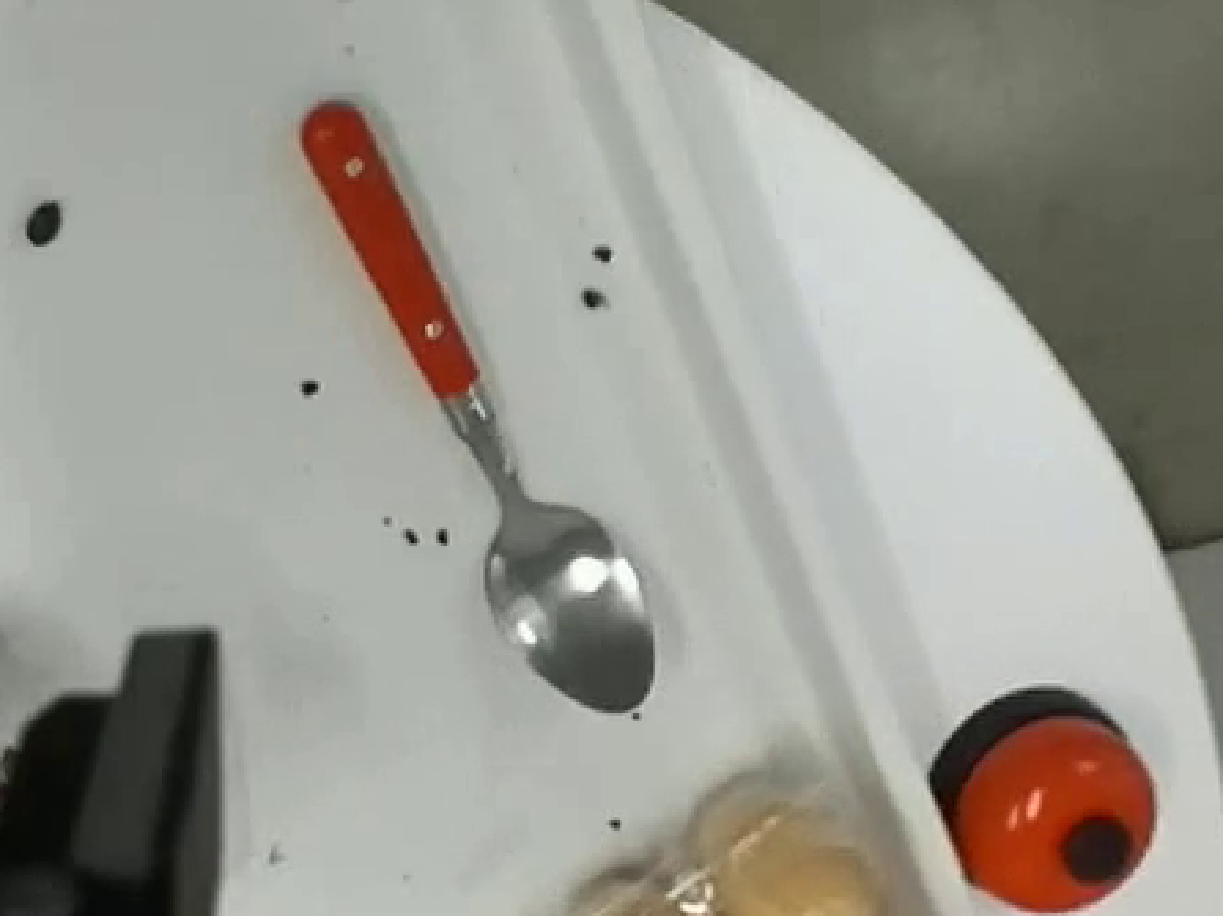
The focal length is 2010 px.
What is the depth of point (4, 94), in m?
0.503
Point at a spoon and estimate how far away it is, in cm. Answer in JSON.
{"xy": [558, 580], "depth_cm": 58.5}
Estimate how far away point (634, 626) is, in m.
0.599
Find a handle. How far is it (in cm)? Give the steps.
Position in the image: (338, 141)
Edge pixels: (320, 105), (464, 394)
Size in the image = √((464 − 320)² + (394 − 105)²) = 323 px
Actual size ≈ 9.1 cm
Distance from the camera = focal length × actual size / size in the image = 2010 × 9.1 / 323 = 56.6 cm
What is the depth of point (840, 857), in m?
0.623
